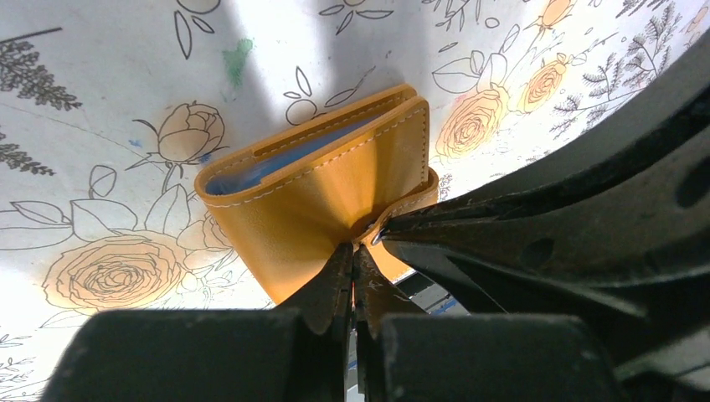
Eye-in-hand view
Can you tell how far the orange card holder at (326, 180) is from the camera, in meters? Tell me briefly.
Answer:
Looks like 0.109 m.
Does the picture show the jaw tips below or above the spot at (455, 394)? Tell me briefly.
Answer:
In the picture, the jaw tips are above the spot at (455, 394).
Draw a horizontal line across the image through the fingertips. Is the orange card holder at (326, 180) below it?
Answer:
No.
